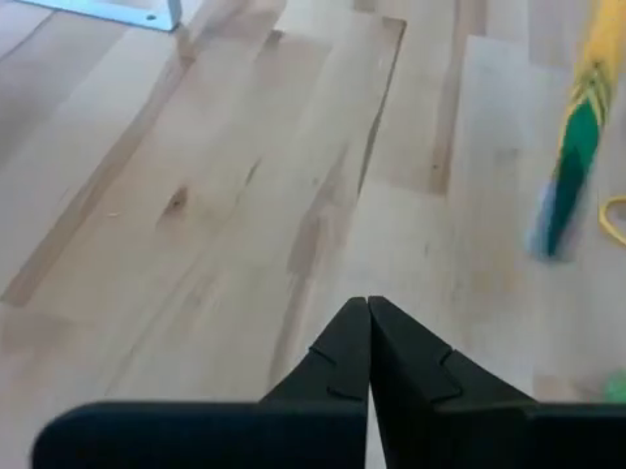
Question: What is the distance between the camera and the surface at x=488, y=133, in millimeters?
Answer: approximately 238 mm

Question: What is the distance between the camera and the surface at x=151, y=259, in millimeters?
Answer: approximately 186 mm

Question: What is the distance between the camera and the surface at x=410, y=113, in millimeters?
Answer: approximately 244 mm

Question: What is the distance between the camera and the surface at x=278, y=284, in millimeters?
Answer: approximately 181 mm

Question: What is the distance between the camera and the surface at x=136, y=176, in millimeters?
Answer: approximately 211 mm

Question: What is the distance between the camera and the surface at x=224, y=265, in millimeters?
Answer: approximately 186 mm

